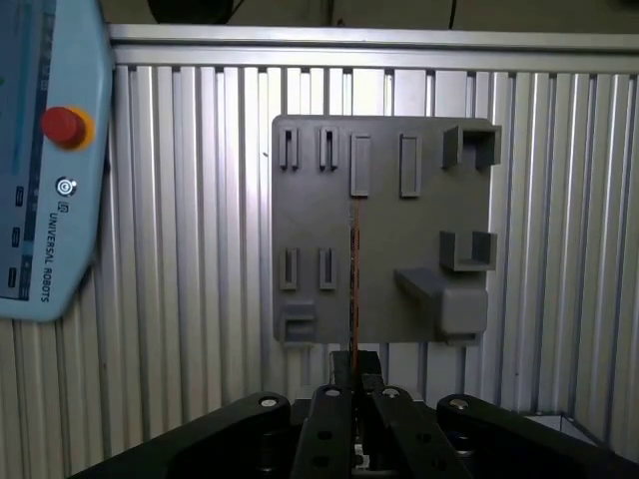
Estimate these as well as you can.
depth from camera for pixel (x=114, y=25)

34.8 cm

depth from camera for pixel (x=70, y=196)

33.0 cm

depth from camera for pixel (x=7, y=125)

32.5 cm

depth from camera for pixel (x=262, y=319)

38.1 cm

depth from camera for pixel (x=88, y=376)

37.8 cm

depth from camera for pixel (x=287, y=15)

110.6 cm

